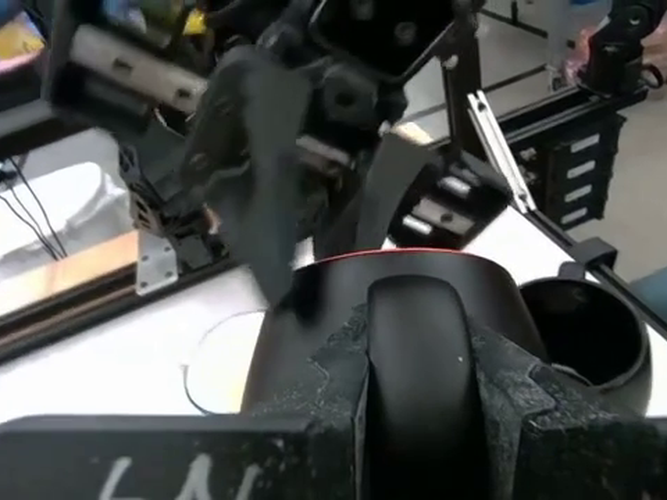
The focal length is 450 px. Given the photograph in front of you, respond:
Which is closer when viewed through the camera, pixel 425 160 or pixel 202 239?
pixel 425 160

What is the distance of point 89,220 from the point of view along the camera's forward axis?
1.387 meters

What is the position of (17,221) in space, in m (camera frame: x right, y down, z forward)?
(-0.910, -0.082, 1.360)

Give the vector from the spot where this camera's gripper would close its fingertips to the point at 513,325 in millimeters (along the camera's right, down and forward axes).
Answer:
(31, 0, 11)

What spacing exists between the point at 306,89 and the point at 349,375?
0.112m

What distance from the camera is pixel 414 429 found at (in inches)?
2.81

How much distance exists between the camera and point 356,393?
0.064m

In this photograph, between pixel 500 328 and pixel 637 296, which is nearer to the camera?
pixel 500 328

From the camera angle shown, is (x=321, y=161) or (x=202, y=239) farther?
(x=202, y=239)

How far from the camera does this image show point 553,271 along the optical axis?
0.428 metres

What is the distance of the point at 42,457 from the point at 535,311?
1.034ft

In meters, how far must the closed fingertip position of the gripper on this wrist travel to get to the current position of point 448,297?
0.020

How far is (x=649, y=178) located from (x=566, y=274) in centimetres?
151.2

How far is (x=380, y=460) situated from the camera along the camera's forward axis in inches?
2.82

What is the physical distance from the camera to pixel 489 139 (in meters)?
0.517

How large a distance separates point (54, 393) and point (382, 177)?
0.479 meters

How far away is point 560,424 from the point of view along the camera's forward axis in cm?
5.3

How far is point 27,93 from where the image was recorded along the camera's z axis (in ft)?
2.610

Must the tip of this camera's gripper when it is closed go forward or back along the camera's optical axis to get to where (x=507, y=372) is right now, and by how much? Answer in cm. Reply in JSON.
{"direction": "back", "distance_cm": 4.0}

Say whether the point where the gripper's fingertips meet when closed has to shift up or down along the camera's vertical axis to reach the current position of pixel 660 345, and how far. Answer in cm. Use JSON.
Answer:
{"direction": "down", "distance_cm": 5.7}

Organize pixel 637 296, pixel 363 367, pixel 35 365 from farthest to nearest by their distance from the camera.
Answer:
pixel 35 365 > pixel 637 296 > pixel 363 367

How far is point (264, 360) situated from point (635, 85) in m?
0.737

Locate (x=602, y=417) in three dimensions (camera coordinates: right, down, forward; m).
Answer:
(0.034, 0.021, 0.053)

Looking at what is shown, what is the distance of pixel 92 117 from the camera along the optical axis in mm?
174

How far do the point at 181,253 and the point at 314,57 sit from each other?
0.420 metres

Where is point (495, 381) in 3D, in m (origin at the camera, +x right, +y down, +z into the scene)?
(0.025, 0.020, 0.067)

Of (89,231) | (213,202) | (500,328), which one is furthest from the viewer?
(89,231)
